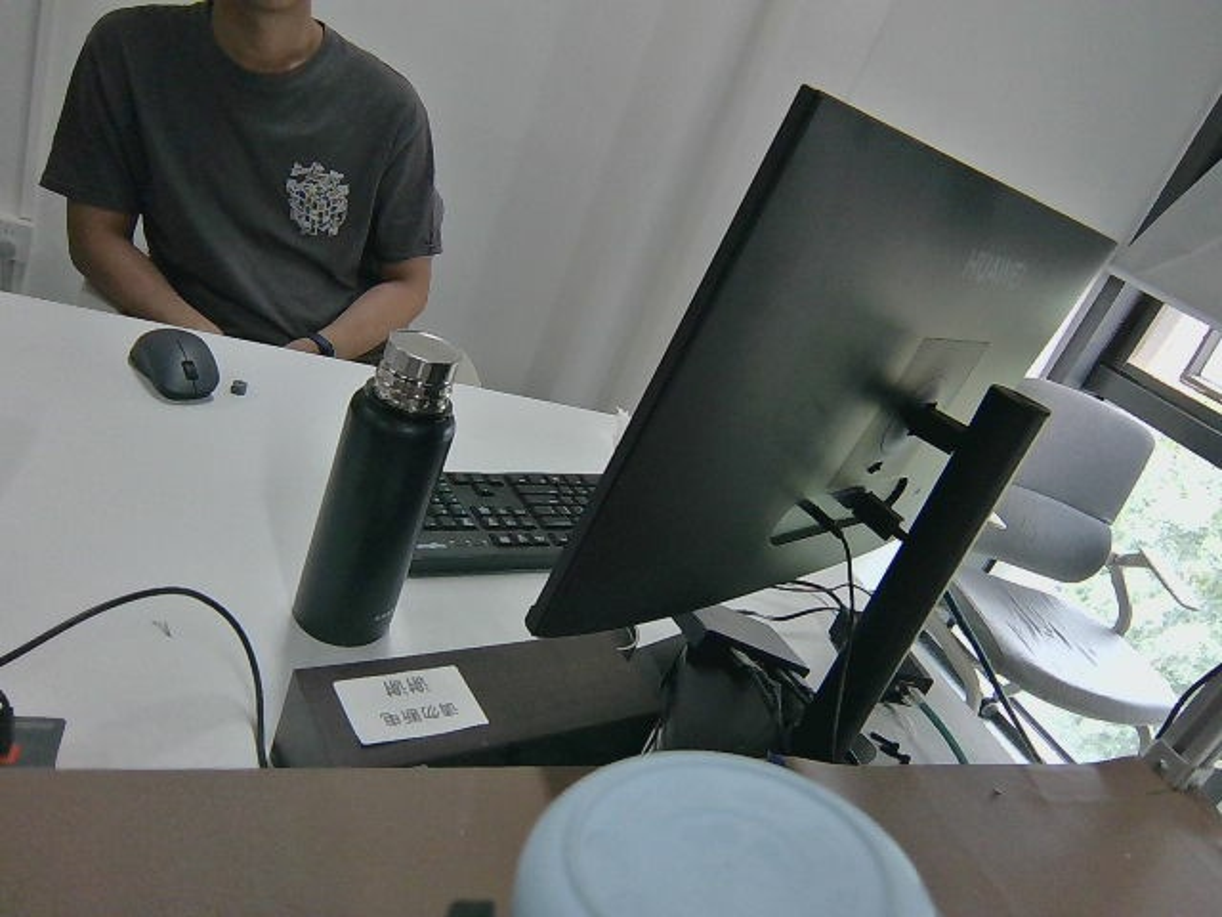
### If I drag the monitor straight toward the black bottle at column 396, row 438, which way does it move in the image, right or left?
left

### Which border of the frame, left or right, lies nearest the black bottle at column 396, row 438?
left

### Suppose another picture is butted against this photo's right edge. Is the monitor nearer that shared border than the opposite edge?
yes

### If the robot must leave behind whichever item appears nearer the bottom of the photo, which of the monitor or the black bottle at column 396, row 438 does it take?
the monitor

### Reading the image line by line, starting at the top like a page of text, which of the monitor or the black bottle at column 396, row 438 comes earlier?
the monitor

